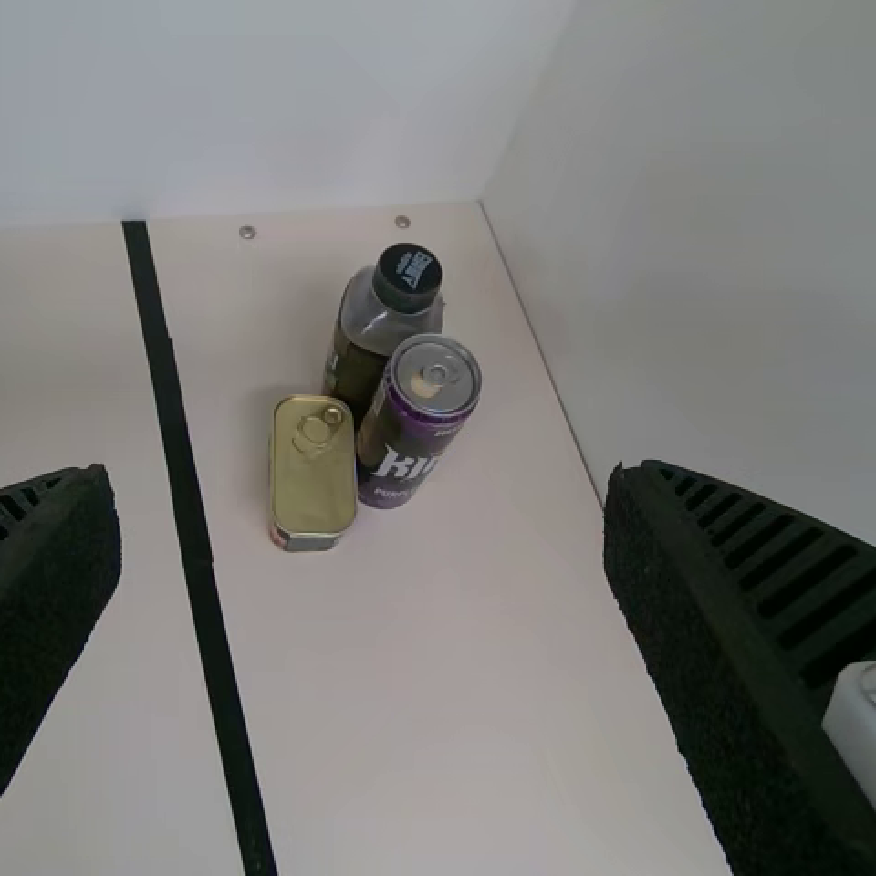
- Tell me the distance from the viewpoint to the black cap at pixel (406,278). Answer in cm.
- Looks like 41.7 cm.
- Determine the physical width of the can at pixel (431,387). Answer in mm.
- I'd put it at 50 mm.
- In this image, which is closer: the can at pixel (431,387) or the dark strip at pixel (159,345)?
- The can is nearer the lens.
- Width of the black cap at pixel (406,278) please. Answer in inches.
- I'd put it at 1.5 in.
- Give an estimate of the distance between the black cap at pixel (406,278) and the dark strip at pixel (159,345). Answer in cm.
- I get 22.6 cm.
